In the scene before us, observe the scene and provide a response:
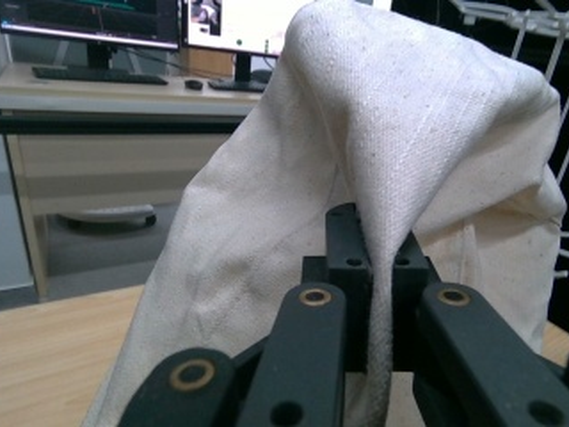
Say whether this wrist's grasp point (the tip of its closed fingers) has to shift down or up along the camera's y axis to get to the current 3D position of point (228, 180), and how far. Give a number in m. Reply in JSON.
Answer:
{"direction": "up", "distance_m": 0.020}

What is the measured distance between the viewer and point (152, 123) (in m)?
1.11

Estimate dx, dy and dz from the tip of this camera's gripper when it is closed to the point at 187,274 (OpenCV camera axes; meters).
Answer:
(-0.055, 0.015, 0.030)

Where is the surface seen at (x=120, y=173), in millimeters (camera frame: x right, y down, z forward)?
(-578, -142, 1421)

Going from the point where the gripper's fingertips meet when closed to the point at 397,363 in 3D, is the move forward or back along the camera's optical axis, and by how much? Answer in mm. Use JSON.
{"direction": "back", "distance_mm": 28}

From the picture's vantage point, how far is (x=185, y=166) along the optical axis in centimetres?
150.9

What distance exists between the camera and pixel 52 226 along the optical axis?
190.8 cm

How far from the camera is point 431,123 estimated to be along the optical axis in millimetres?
94

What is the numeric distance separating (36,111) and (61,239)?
2.578 feet

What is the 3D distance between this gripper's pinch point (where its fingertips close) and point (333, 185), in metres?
0.03

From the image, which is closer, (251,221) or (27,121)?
(251,221)

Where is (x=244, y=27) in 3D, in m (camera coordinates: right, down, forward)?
(-0.173, -0.822, 1.717)

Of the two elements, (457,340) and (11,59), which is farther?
(11,59)

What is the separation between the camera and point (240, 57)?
183.6 cm

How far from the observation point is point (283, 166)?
15.2cm

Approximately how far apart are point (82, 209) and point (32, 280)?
0.966 feet

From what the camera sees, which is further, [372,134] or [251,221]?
[251,221]

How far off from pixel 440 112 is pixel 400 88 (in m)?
0.01

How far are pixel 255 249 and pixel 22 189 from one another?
1.41 meters

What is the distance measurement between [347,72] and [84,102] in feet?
4.38

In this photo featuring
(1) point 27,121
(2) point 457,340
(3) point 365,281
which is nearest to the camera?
(2) point 457,340

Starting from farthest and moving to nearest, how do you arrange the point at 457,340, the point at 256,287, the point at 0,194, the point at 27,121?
the point at 0,194 → the point at 27,121 → the point at 256,287 → the point at 457,340

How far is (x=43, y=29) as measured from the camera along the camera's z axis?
1443 millimetres

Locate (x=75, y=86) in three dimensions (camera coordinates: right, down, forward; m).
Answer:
(-0.687, -0.422, 1.335)

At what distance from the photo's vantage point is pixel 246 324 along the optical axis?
0.13 meters

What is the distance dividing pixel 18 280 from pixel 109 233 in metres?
0.53

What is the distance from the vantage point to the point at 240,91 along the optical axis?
1657 mm
